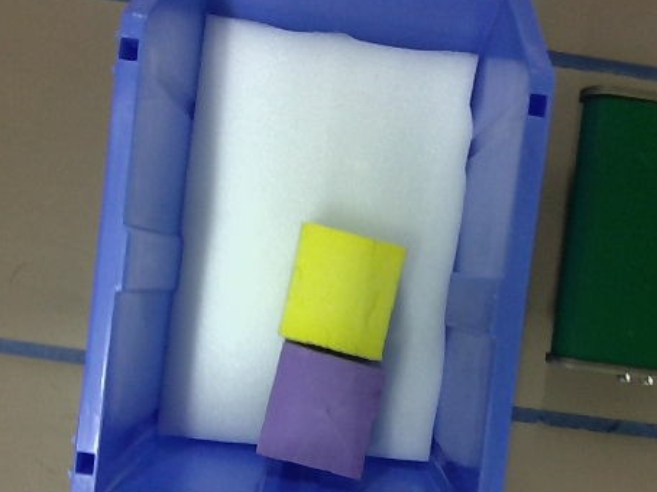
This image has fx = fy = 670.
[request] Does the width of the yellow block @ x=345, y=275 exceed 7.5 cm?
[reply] no
